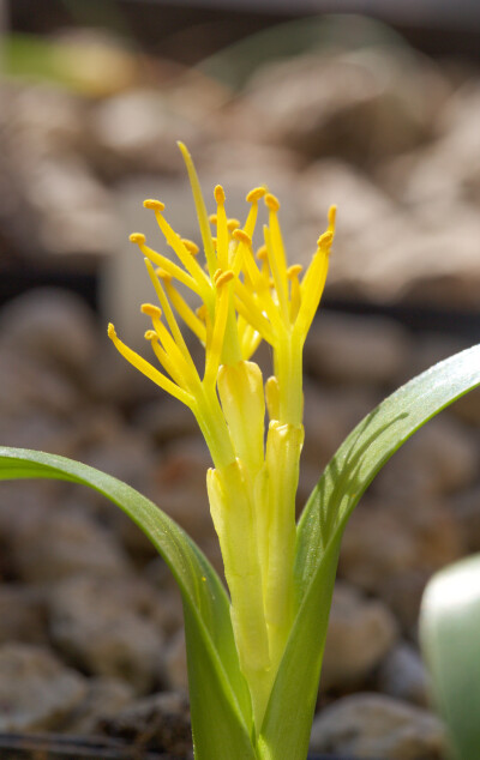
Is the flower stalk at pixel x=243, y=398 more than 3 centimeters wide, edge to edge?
no
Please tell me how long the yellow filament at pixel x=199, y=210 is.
It's 1.2 centimeters long.
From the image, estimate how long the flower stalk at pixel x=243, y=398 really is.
Somewhere around 5.2 centimeters.
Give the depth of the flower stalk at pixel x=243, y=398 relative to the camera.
I'd estimate 12.2 centimeters.
